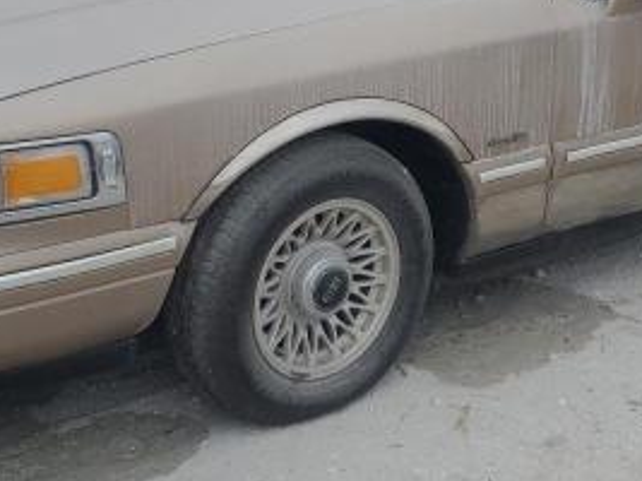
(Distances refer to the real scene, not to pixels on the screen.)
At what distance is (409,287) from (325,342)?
262 millimetres

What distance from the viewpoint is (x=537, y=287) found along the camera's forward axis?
13.7 feet

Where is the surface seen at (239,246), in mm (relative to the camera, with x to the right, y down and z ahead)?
(-183, 13, 2961)

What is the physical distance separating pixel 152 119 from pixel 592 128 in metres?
1.38

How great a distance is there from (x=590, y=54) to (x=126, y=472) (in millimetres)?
1623

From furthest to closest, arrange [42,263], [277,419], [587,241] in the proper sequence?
[587,241], [277,419], [42,263]

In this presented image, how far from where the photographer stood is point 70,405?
3402 millimetres

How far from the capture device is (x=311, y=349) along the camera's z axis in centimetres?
329

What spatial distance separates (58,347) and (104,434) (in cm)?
49

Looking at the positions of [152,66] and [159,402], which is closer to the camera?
[152,66]

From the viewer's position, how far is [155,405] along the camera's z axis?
3401 millimetres

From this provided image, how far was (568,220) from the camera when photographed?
3701mm

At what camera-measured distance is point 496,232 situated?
3.52 metres

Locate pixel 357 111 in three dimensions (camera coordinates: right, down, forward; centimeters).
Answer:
(9, -31, 310)

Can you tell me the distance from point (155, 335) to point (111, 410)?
32 cm

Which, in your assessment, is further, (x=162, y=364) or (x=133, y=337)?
(x=162, y=364)

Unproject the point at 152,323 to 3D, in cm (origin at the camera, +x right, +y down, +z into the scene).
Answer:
(-39, 19, 309)

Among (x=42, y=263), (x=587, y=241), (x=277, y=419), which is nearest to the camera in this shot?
(x=42, y=263)

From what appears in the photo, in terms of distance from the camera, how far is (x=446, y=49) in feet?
10.6

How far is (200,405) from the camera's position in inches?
134

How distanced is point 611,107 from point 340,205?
3.07ft

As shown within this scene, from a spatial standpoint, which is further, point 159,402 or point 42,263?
point 159,402

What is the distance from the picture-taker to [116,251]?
2813 mm
